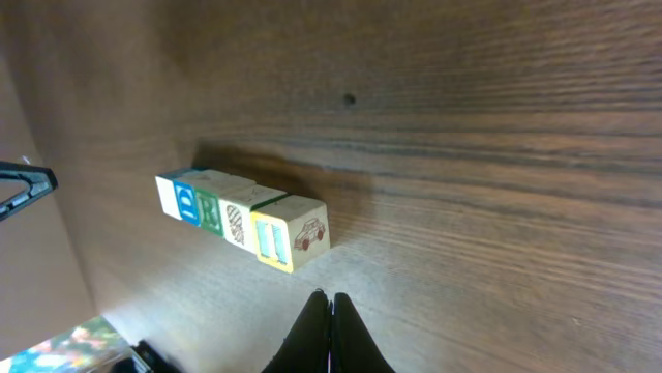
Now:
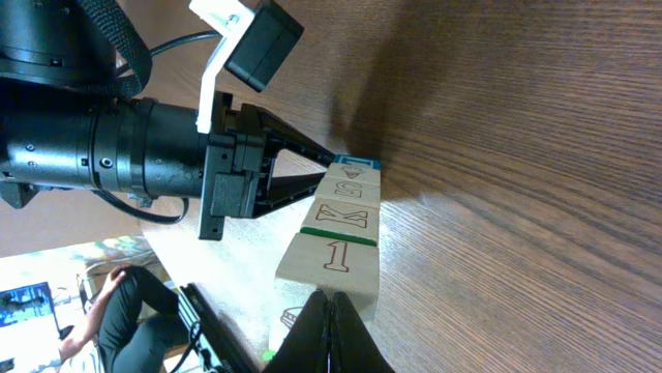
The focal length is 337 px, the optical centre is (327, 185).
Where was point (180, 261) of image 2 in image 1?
[129, 324]
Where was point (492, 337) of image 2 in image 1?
hidden
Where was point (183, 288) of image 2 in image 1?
[135, 347]
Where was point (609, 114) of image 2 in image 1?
[260, 63]
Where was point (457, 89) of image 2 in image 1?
[199, 82]
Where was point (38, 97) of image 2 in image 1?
out of view
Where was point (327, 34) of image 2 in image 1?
[132, 75]
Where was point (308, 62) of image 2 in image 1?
[131, 102]
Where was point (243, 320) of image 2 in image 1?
[179, 351]
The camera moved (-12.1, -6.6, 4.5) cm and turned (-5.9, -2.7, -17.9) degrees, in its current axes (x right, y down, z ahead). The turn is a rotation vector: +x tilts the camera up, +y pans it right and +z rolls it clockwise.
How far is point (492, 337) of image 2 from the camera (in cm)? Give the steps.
Same point in image 1: hidden, so can't triangulate
Estimated depth ≈ 18.7 cm
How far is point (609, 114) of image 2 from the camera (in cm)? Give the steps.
Same point in image 1: (260, 63)
Lens distortion: small
Corrected for the turn = (260, 63) rotated by (5.9, 2.7, 17.9) degrees = (321, 10)
Parallax in x = 321 - 609 = -288 px
Pixels from centre = 321 - 327 = -6 px
Depth = (focal length * move right - pixels from centre * move ahead) / parallax = (337 * (-12.1) - (-6) * 4.5) / (-288) = (-4077.7 - (-27)) / (-288) = -4050.7 / (-288) = 14.1 cm
